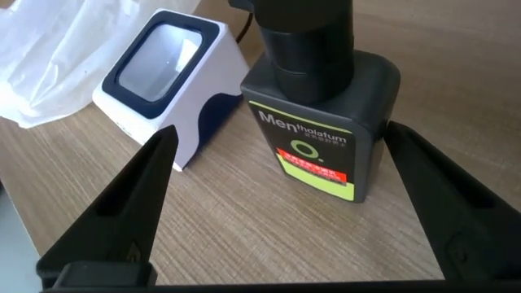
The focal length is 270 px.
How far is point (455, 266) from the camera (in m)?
0.079
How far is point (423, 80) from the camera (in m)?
0.231
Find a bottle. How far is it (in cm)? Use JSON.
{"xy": [319, 85], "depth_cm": 10.6}
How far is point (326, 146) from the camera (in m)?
0.135
